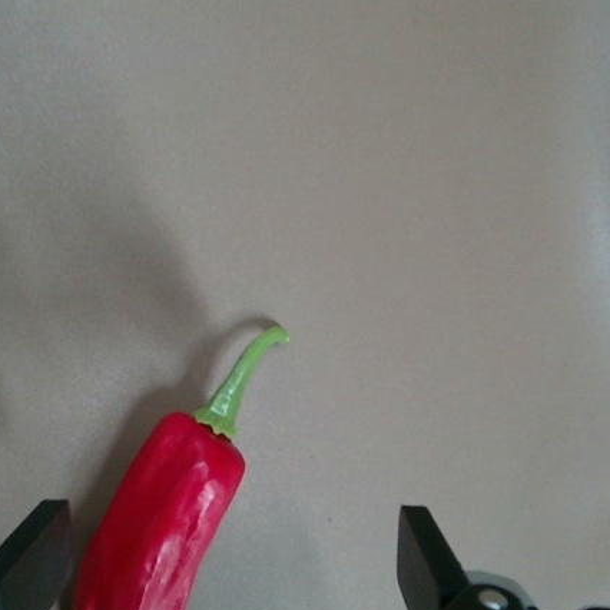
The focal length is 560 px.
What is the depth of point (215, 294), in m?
0.213
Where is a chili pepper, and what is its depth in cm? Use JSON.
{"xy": [159, 536], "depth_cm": 18.0}
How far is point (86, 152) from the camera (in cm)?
18.6
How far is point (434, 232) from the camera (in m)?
0.250
